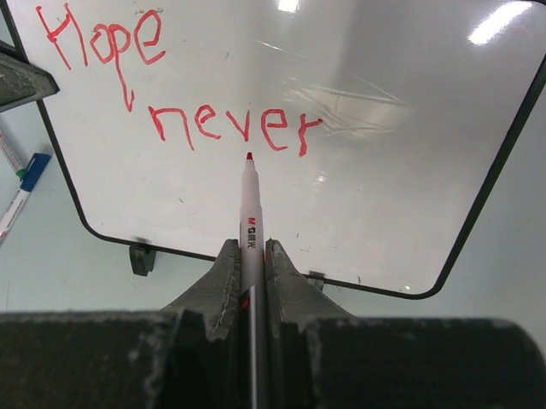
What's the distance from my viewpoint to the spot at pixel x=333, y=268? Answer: 29.0 centimetres
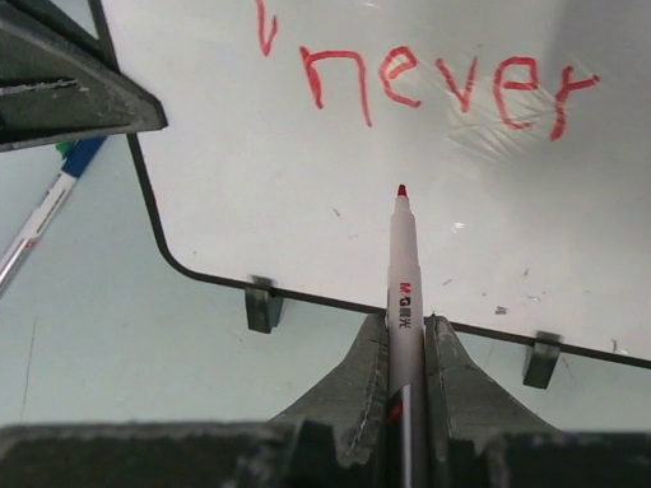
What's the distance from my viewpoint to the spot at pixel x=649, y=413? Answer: 26.8 centimetres
